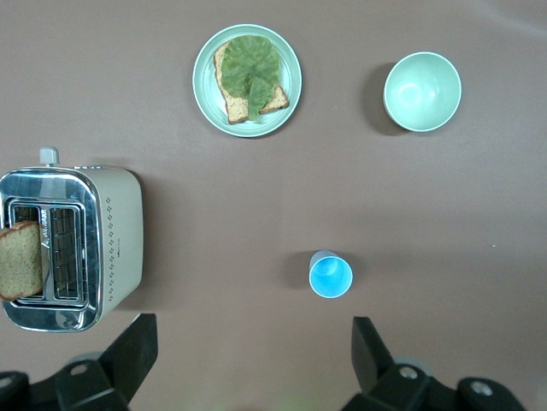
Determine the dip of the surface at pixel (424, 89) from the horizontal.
~16 deg

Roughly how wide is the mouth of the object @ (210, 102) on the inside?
~18.9cm

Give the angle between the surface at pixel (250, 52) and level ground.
~4 deg

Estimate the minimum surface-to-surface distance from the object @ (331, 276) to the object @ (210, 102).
~24.2cm

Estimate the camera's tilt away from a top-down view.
~7 deg

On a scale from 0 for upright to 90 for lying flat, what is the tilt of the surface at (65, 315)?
~83 deg

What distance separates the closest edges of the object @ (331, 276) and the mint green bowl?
~26.6cm

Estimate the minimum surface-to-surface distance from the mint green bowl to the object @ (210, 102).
~15.0cm

